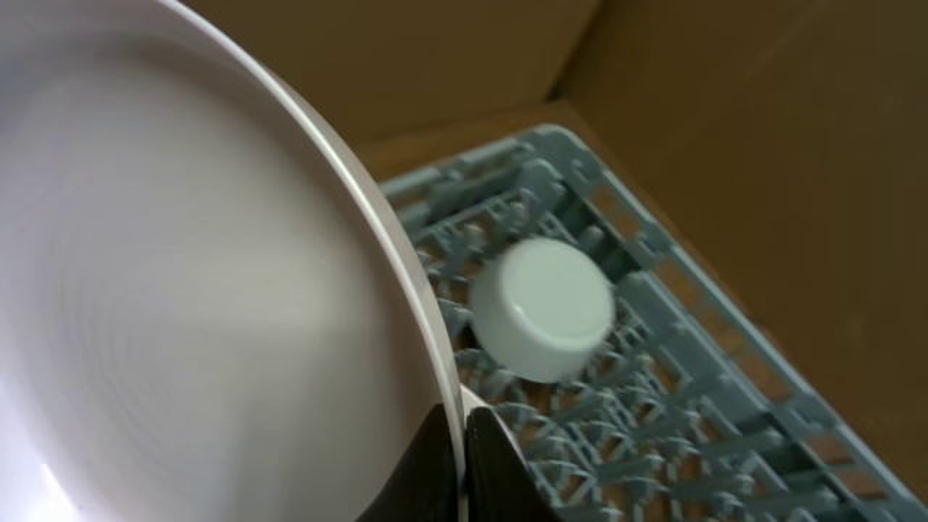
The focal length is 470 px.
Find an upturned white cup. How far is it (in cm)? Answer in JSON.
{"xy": [540, 308], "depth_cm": 34.4}
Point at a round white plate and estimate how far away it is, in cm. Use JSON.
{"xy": [189, 290], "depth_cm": 12.2}
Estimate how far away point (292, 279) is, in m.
0.11
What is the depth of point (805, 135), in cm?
46.8
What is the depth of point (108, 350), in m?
0.13
